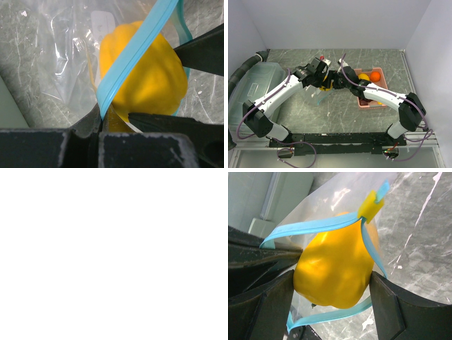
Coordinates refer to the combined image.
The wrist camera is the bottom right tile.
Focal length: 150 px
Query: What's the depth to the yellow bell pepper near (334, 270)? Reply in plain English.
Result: The yellow bell pepper near (334, 270) lies at roughly 125 millimeters from the camera.
